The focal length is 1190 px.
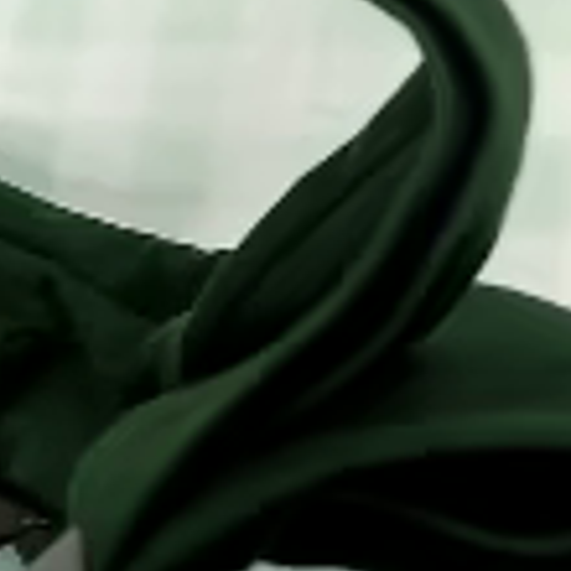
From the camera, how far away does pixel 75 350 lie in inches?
20.42

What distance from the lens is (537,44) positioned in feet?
1.739

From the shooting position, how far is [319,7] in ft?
1.837

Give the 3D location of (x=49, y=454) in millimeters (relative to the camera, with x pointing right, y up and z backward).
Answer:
(-101, -73, -505)

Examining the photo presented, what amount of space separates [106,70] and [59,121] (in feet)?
0.112

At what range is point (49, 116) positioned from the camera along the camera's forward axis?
1.915ft

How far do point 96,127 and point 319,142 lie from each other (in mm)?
112

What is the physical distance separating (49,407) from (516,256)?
8.12 inches

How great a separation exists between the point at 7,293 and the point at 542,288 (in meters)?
0.229

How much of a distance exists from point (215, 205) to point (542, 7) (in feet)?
0.530

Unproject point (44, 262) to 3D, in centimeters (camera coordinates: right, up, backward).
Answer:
(-11.0, 1.1, -53.6)

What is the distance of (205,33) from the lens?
0.572 m

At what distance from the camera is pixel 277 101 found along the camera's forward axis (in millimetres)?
553

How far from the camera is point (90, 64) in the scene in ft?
1.917

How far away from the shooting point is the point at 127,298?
1.729 ft

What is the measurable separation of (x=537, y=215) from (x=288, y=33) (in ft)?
0.470

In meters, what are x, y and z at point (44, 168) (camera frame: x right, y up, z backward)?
(-0.118, 0.058, -0.578)

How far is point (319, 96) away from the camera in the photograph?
0.548 metres
